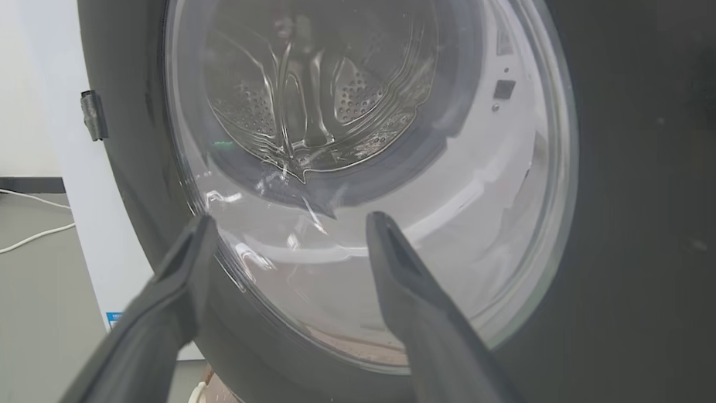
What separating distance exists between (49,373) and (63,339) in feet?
0.234

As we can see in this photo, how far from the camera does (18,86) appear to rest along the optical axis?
31.24 inches

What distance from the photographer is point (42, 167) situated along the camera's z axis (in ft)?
2.978

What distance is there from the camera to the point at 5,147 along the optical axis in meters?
0.856

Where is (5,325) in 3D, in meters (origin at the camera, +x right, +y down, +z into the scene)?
(-0.644, 0.228, 0.597)

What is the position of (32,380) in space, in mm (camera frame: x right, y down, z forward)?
(-517, 288, 527)

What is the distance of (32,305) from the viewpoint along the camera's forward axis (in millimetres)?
644

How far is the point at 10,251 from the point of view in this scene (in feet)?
2.457

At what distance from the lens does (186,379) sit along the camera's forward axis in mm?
567

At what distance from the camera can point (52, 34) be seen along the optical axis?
0.307 m

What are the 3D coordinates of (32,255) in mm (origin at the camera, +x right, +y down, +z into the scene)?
(-729, 123, 750)

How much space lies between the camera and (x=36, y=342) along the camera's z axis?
58.1cm

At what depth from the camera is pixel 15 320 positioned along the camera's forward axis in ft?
1.998
